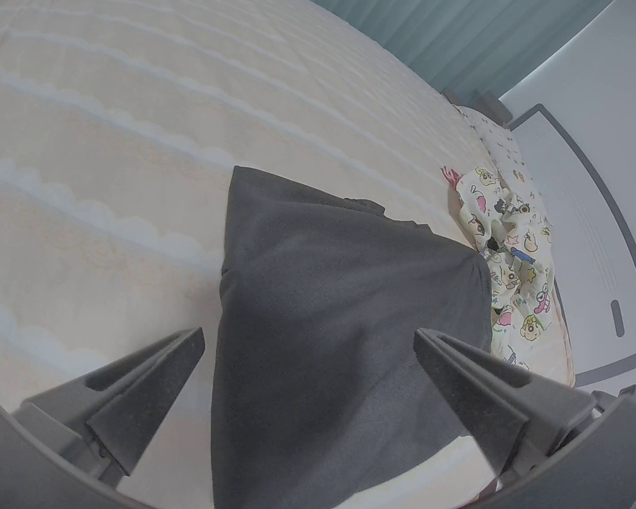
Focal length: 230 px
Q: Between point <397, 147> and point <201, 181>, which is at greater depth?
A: Point <397, 147>.
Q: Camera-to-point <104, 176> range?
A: 10.3 cm.
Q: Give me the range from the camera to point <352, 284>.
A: 15.2 cm.
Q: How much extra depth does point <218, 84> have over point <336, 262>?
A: 2.7 cm.
